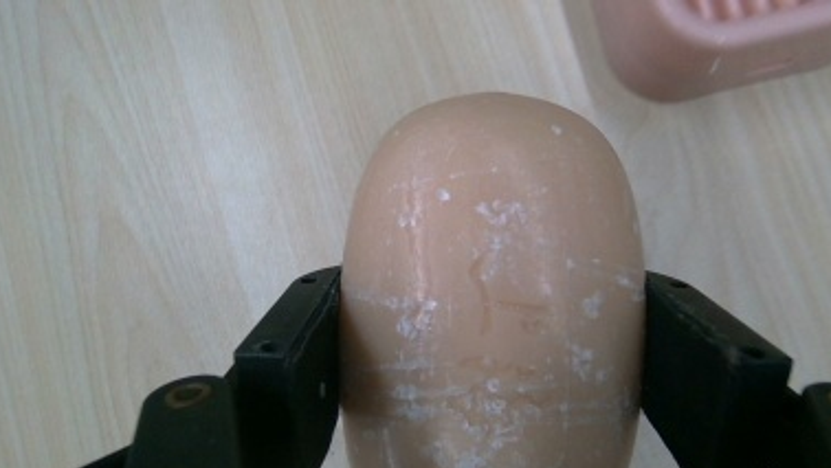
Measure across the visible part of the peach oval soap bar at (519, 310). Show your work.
True size: about 5.0 cm
Endpoints: (341, 310), (643, 310)
Size in pixels = 643 - 341 = 302 px
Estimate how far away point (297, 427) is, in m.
0.066
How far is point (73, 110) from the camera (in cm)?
16.1
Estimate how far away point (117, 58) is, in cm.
16.3
